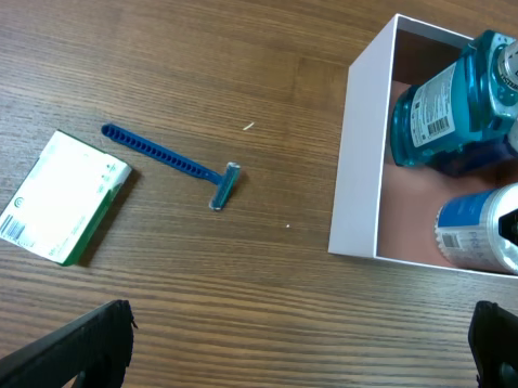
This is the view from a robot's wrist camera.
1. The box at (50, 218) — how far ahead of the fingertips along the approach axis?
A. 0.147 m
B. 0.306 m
A. 0.147 m
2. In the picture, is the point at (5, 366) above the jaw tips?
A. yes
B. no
B. no
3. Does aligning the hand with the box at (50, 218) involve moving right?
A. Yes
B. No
B. No
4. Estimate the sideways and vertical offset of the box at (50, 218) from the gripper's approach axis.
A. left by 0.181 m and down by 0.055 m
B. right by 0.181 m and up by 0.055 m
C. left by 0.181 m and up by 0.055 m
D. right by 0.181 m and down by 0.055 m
A. left by 0.181 m and down by 0.055 m
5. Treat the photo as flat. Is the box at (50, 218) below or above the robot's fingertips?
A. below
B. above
B. above
